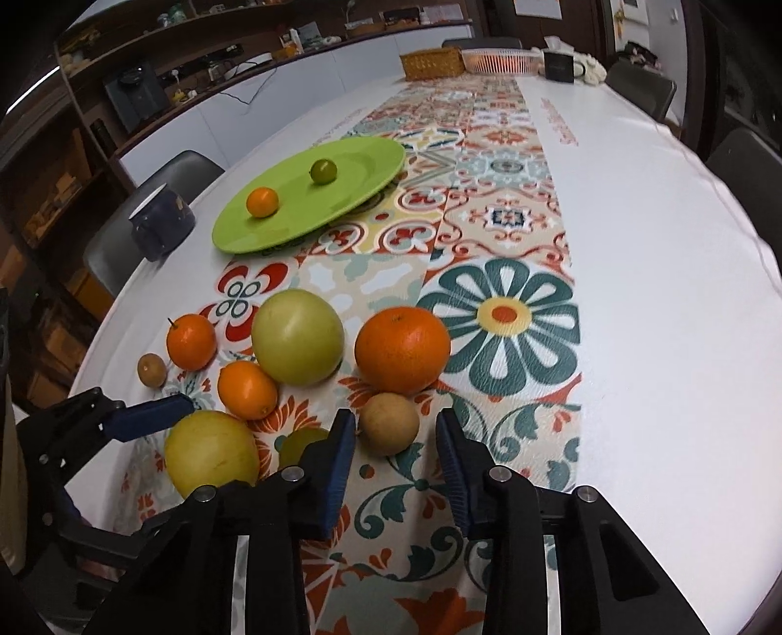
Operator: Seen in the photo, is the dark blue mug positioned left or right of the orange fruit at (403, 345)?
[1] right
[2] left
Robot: 2
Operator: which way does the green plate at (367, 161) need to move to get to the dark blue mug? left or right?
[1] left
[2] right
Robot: 1
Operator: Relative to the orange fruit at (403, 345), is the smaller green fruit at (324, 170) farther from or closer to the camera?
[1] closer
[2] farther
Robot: 2
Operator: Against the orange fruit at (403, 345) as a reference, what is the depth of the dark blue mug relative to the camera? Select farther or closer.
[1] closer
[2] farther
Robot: 2
